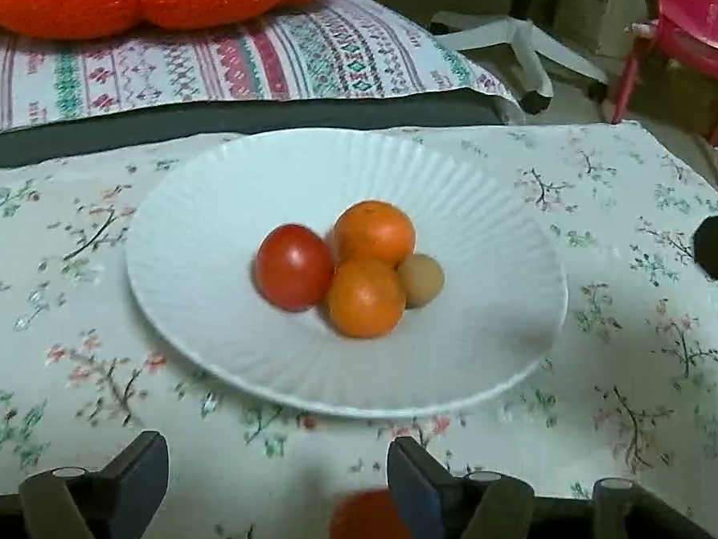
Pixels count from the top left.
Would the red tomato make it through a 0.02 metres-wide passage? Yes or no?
No
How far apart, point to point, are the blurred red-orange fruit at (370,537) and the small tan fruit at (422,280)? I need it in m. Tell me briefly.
roughly 0.136 metres
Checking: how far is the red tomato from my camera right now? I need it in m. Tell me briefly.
The camera is 0.274 metres from the red tomato.
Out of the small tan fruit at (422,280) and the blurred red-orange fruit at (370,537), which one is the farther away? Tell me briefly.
I'd go with the small tan fruit.
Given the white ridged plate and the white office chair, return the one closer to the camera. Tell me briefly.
The white ridged plate, by the look of it.
